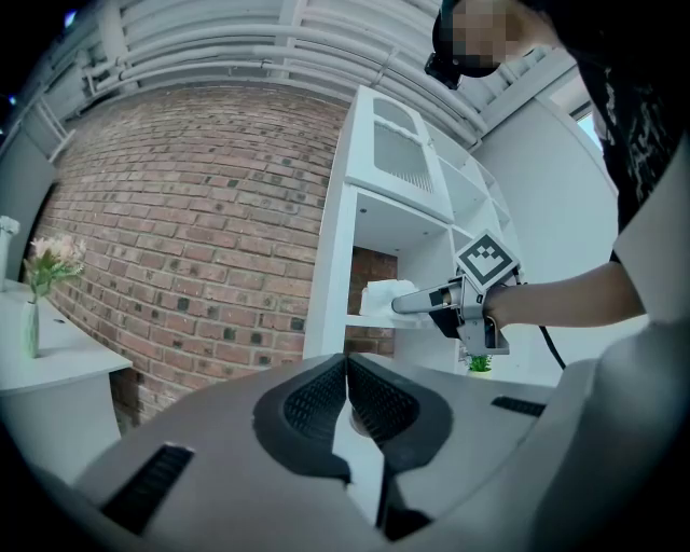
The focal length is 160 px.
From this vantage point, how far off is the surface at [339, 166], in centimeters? 39.7 cm
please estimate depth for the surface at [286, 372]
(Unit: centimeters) 7.9 cm
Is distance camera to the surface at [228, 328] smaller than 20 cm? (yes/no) no
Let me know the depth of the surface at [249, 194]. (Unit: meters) 0.514 m
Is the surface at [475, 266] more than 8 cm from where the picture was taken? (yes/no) yes
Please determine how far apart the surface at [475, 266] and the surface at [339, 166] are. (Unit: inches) 16.0 in
